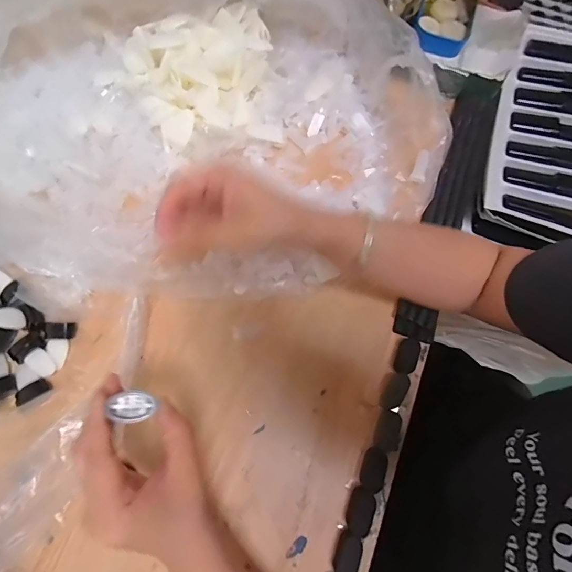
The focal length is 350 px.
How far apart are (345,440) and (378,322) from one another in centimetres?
12.6

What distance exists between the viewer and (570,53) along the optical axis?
0.526 meters

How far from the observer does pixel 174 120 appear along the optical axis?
1.325 feet

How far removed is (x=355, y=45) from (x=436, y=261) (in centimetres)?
30.3

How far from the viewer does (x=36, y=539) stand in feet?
1.072

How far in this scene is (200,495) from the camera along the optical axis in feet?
0.813

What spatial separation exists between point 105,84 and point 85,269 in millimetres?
243

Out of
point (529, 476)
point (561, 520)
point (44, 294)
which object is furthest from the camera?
point (44, 294)

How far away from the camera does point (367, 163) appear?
0.442m

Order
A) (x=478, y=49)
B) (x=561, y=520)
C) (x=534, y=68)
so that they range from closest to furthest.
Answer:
(x=561, y=520)
(x=478, y=49)
(x=534, y=68)

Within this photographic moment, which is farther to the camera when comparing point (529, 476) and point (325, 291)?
point (325, 291)

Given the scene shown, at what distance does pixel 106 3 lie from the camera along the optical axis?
43.2 centimetres

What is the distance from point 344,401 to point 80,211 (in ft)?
1.192

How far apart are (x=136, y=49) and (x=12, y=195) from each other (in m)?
0.234

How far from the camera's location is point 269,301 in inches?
15.13

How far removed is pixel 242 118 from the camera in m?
0.431

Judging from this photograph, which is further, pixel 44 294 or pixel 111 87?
pixel 111 87

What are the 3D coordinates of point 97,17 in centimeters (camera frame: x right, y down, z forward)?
(-25.4, -36.2, 44.5)

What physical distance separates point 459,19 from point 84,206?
0.530 m

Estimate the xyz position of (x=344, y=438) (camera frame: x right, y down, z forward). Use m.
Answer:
(0.058, 0.153, 0.362)

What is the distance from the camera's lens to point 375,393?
0.371m

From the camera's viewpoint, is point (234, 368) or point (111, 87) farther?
point (111, 87)

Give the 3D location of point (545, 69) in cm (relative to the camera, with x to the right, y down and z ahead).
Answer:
(38.3, -32.0, 51.9)
